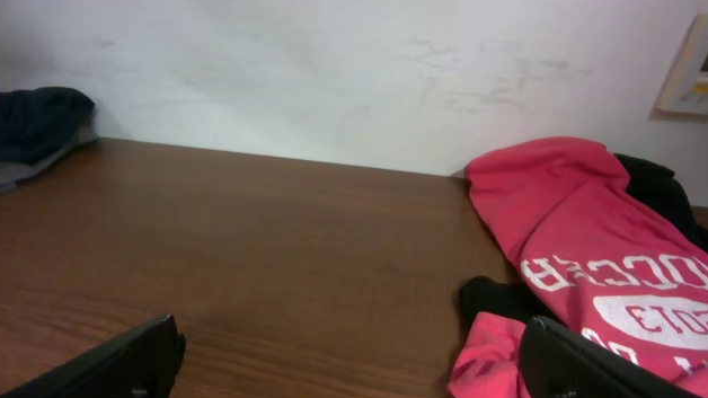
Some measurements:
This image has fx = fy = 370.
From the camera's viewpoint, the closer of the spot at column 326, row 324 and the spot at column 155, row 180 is the spot at column 326, row 324.
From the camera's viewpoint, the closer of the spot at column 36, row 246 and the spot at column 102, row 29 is the spot at column 36, row 246.
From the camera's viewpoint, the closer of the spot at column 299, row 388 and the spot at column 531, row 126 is the spot at column 299, row 388.
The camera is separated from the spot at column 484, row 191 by 0.53 meters.
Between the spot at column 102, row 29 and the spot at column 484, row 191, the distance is 0.67 meters.
